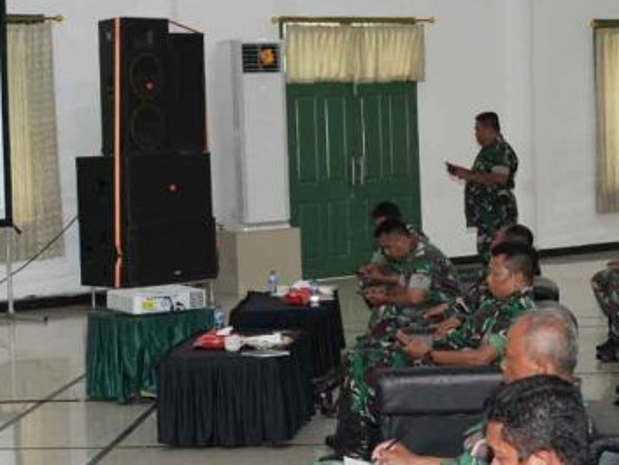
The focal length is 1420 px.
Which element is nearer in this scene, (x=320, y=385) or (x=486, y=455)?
(x=486, y=455)

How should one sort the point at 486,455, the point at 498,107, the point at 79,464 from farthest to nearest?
the point at 498,107 > the point at 79,464 > the point at 486,455

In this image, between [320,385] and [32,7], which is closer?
[320,385]

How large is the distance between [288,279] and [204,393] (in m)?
6.21

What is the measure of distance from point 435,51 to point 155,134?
685 centimetres

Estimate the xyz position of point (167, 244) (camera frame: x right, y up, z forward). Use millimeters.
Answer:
(-842, -73, 8378)

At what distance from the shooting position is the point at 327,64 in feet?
45.5

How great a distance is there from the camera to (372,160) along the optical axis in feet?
47.1

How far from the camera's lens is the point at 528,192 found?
15354 millimetres

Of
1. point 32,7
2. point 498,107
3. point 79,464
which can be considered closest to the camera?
point 79,464

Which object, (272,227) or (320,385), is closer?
(320,385)

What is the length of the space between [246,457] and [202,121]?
272cm

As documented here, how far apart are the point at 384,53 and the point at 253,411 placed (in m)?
8.04

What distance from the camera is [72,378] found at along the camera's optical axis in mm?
8972

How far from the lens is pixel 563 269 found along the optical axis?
14.5 m

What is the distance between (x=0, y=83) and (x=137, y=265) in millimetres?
3467

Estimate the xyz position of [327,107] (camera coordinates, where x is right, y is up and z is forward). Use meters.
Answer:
(0.17, 1.23, 14.00)

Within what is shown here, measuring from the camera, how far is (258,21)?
1353 centimetres

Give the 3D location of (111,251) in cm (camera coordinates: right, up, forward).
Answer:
(-116, -11, 823)

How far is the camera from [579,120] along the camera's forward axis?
1579 centimetres

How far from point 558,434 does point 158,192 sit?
573cm

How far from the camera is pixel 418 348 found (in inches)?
250

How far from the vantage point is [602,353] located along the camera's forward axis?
9110 millimetres
